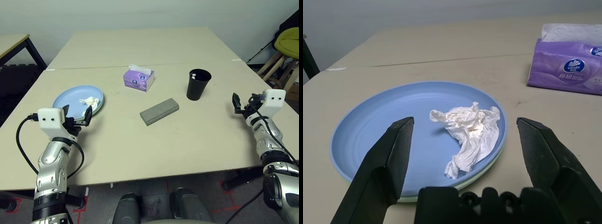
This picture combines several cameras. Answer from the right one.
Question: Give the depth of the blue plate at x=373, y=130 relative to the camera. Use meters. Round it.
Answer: 0.23 m

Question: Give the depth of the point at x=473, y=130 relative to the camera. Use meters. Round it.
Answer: 0.19 m

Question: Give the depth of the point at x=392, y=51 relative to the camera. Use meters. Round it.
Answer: 0.59 m

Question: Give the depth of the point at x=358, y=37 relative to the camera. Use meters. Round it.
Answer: 1.45 m

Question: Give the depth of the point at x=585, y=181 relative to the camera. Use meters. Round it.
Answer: 0.07 m

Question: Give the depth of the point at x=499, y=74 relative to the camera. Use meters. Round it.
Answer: 0.38 m

